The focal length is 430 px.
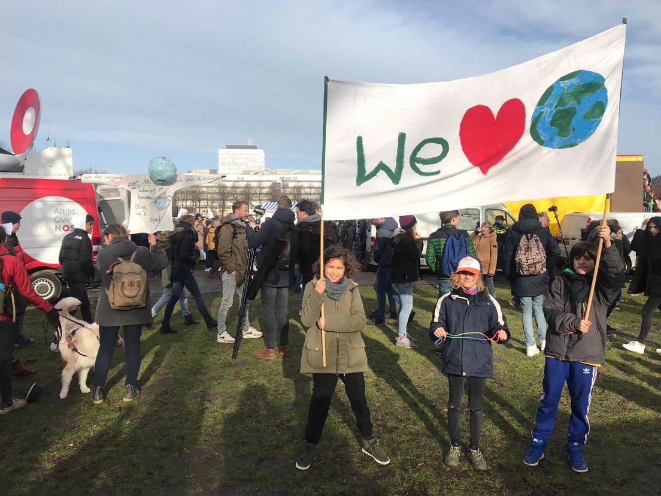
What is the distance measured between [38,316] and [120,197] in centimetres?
416

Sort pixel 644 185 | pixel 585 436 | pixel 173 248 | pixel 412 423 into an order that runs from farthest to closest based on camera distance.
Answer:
pixel 644 185 → pixel 173 248 → pixel 412 423 → pixel 585 436

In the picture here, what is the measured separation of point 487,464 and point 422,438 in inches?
22.6

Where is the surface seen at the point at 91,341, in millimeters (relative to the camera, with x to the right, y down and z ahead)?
(-2554, 1003, 4598)

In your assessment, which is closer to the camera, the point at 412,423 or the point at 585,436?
the point at 585,436

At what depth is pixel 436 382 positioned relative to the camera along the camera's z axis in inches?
193

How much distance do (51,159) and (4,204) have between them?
1735 mm

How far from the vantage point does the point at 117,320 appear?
168 inches

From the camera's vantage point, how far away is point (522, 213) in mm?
5754

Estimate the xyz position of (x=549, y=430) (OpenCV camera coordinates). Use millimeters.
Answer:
(1629, 1357, 3197)

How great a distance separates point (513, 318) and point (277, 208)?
15.8ft

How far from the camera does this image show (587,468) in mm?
3170

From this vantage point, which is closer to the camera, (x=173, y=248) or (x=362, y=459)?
(x=362, y=459)

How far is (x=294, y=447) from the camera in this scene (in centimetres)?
355

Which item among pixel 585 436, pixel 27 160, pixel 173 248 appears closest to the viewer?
pixel 585 436

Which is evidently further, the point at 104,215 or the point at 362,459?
the point at 104,215

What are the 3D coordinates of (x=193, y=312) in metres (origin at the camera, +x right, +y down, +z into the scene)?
(-2.69, 1.26, 8.42)

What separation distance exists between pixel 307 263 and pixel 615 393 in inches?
152

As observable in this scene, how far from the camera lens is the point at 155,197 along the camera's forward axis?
10.5 metres

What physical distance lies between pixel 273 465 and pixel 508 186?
285 centimetres

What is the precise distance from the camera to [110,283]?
175 inches

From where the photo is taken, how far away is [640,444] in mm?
3549

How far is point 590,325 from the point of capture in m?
3.03
